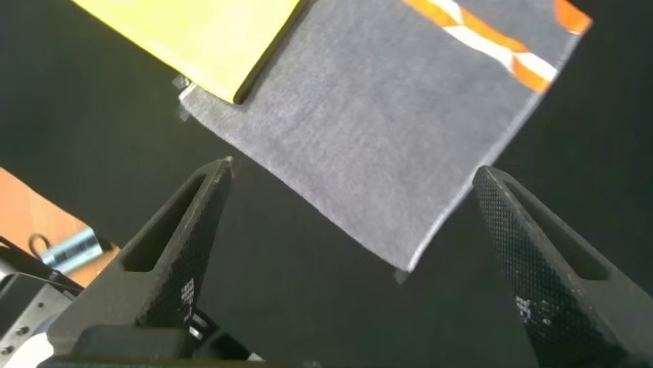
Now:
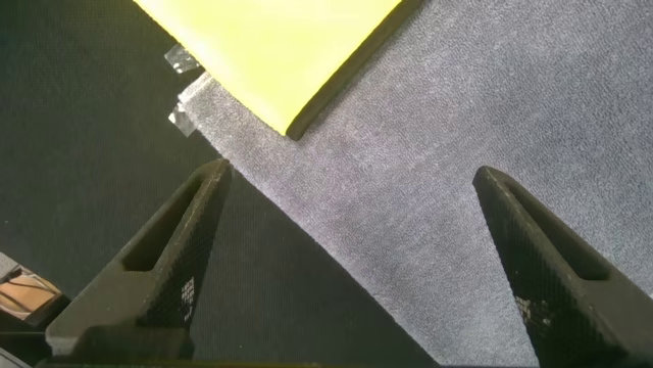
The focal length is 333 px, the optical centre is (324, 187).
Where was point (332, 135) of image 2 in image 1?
[261, 100]
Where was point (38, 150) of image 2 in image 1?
[105, 143]
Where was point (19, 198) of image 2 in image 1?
[92, 174]
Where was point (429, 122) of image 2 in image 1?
[310, 84]
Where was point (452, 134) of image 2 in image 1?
[324, 88]
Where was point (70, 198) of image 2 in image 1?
[120, 169]
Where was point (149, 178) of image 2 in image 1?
[164, 147]
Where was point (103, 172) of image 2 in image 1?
[139, 149]
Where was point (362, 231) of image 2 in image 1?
[287, 153]
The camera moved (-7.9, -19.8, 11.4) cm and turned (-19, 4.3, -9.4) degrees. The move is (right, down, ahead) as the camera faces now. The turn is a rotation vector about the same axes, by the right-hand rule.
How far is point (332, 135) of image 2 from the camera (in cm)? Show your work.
Match in image 1: (261, 100)
Lens distortion: small
With the camera's turn undone = (261, 100) rotated by (19, -4.3, 9.4) degrees = (250, -51)
Shift in y = -51 - 135 = -186 px
Pixels from centre = -51 - 187 = -238 px
Depth = (focal length * move down - pixels from centre * move ahead) / shift = (333 * (-19.8) - (-238) * 11.4) / (-186) = (-6593.4 - (-2713.2)) / (-186) = -3880.2 / (-186) = 20.9 cm
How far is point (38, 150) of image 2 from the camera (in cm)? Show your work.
Match in image 1: (105, 143)
Lens distortion: small
With the camera's turn undone = (105, 143) rotated by (19, -4.3, 9.4) degrees = (57, -32)
Shift in y = -32 - 150 = -182 px
Pixels from centre = -32 - 187 = -219 px
Depth = (focal length * move down - pixels from centre * move ahead) / shift = (333 * (-19.8) - (-219) * 11.4) / (-182) = (-6593.4 - (-2496.6)) / (-182) = -4096.8 / (-182) = 22.5 cm
